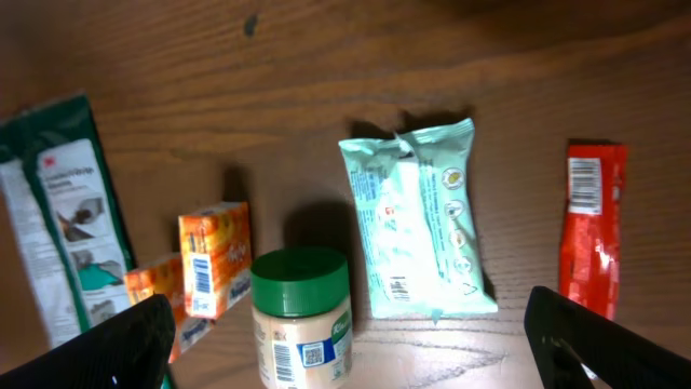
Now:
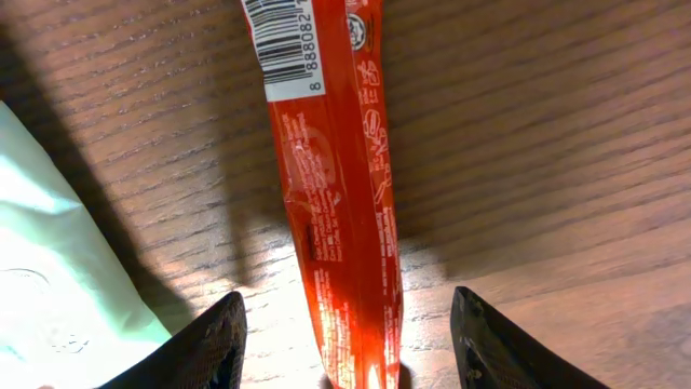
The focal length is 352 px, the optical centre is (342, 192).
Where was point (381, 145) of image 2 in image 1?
[618, 236]
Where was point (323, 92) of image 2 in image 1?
[600, 213]
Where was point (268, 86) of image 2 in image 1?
[573, 207]
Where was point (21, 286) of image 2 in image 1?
[464, 264]
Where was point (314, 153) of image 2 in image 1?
[588, 234]
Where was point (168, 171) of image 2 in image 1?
[509, 229]
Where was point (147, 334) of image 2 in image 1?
[487, 296]
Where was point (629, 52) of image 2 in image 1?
out of view
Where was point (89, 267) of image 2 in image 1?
[479, 262]
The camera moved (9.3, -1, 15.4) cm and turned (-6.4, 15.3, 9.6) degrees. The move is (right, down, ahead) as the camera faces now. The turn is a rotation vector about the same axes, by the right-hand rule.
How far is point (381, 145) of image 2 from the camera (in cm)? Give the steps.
Same point in image 1: (618, 236)
Lens distortion: small
With the camera's turn undone = (618, 236) rotated by (6.4, -15.3, -9.6) degrees = (490, 160)
Parallax in x = 490 - 381 = 109 px
Pixels from centre = 490 - 342 = 148 px
Depth = (focal length · move right - pixels from centre · move ahead) / parallax = (352 · 9.3 - 148 · 15.4) / 109 = (3273.6 - 2279.2) / 109 = 994.4 / 109 = 9.1 cm
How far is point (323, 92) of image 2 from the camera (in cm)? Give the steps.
Same point in image 1: (600, 213)
Lens distortion: small
With the camera's turn undone = (600, 213) rotated by (6.4, -15.3, -9.6) degrees = (475, 143)
Parallax in x = 475 - 323 = 152 px
Pixels from centre = 475 - 342 = 133 px
Depth = (focal length · move right - pixels from centre · move ahead) / parallax = (352 · 9.3 - 133 · 15.4) / 152 = (3273.6 - 2048.2) / 152 = 1225.4 / 152 = 8.1 cm
